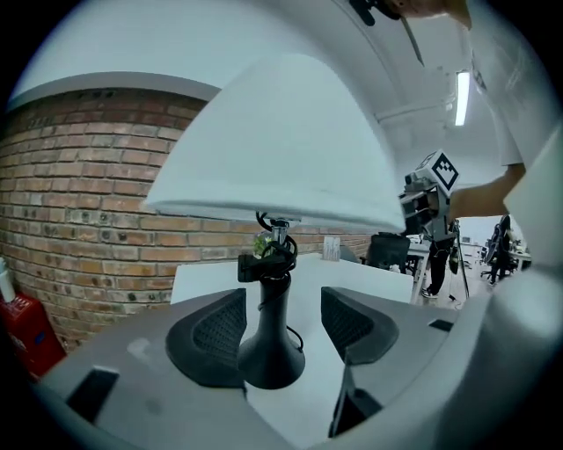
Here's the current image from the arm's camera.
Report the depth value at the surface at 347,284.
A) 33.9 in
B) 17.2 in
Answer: B
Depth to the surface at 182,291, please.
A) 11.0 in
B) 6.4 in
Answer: A
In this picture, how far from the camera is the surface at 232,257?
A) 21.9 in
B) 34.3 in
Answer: A
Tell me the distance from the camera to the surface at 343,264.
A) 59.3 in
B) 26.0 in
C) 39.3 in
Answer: B
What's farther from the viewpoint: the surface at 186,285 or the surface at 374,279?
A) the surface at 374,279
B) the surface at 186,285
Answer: A
